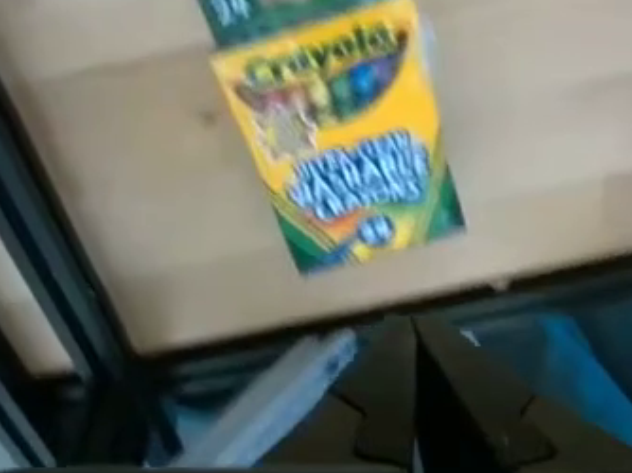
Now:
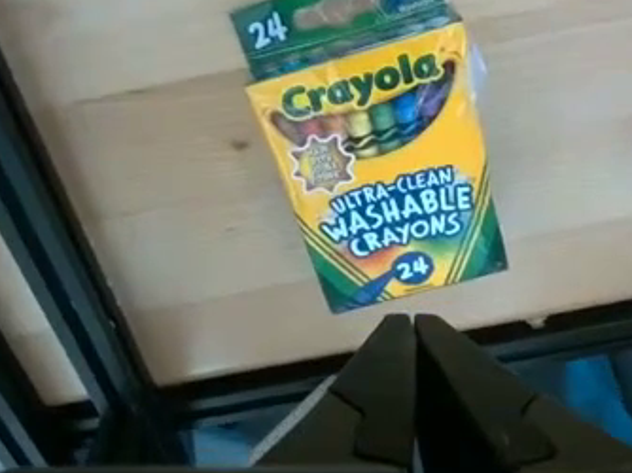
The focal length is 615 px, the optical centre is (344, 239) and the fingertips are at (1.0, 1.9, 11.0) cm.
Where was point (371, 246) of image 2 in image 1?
[336, 211]
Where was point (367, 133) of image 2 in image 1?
[327, 102]
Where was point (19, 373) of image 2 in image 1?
[3, 342]
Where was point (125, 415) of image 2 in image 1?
[109, 382]
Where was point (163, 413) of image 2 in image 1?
[145, 379]
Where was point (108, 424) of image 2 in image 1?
[93, 393]
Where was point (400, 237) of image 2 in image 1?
[362, 202]
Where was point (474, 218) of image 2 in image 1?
[431, 182]
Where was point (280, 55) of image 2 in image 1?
[243, 29]
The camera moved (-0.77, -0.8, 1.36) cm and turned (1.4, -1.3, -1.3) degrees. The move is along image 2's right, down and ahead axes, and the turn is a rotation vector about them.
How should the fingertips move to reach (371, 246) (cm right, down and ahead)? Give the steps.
In image 1: (336, 211)
Lens distortion: small
Without the rotation = (336, 211) rotated by (-1.4, 1.3, 1.3) degrees = (350, 226)
Disparity in x = 350 − 371 = -21 px
Pixels from centre = 350 − 344 = 6 px
Depth = (focal length × move right − pixels from centre × move ahead) ÷ disparity = (615 × (-0.77) − 6 × 1.36) ÷ (-21) = (-473.55 − 8.16) ÷ (-21) = -481.71 ÷ (-21) = 22.9 cm
Right of the camera = (x − centre x) × depth ÷ focal length = (371 − 344) × 22.9 ÷ 615 = 1.0 cm
Down from the camera = (y − centre y) × depth ÷ focal length = (246 − 239) × 22.9 ÷ 615 = 0.3 cm
Offset = (right, down, depth) − fingertips = (1.0, 0.3, 22.9) − (1.0, 1.9, 11.0) = (0.0, -1.6, 11.9) cm
Is that point where the fingertips would close? no
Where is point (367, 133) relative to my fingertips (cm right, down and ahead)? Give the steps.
In image 1: (327, 102)
Lens distortion: small
Without the rotation = (327, 102) rotated by (-1.4, 1.3, 1.3) degrees = (344, 118)
Disparity in x = 344 − 367 = -23 px
Pixels from centre = 344 − 344 = 0 px
Depth = (focal length × move right − pixels from centre × move ahead) ÷ disparity = (615 × (-0.77) − 0 × 1.36) ÷ (-23) = (-473.55 − 0) ÷ (-23) = -473.55 ÷ (-23) = 20.6 cm
Right of the camera = (x − centre x) × depth ÷ focal length = (367 − 344) × 20.6 ÷ 615 = 0.8 cm
Down from the camera = (y − centre y) × depth ÷ focal length = (133 − 239) × 20.6 ÷ 615 = -3.6 cm
Offset = (right, down, depth) − fingertips = (0.8, -3.6, 20.6) − (1.0, 1.9, 11.0) = (-0.2, -5.5, 9.6) cm
Is that point where the fingertips would close? no
